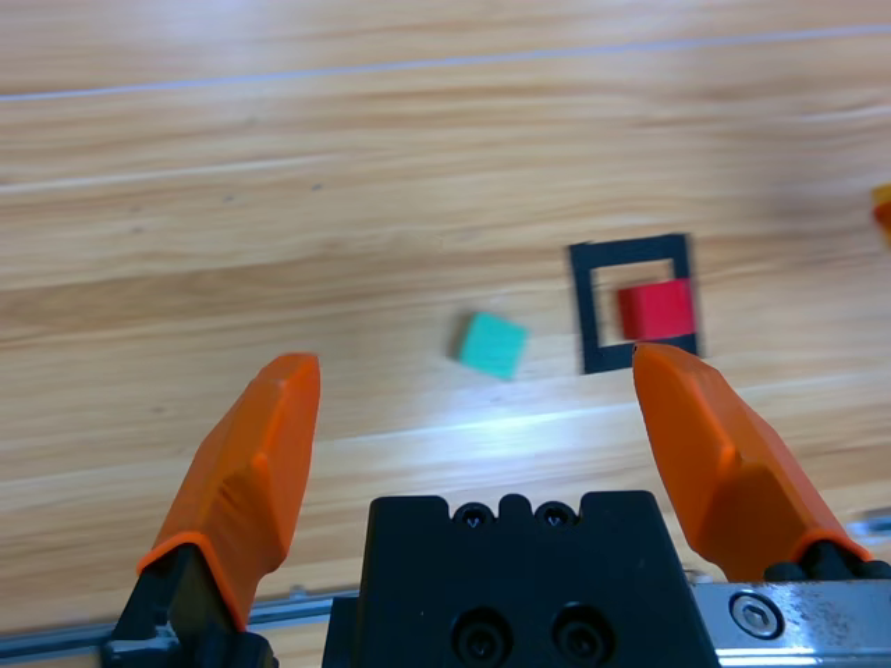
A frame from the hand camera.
Query: To shove the red cube at (657, 309) toward the middle of the image, which side of it do you press on, right or left?
Result: right
Query: After img = np.fliplr(img), which side of the red cube at (657, 309) is the teal-green cube at (493, 344) on, right or left?
Result: right
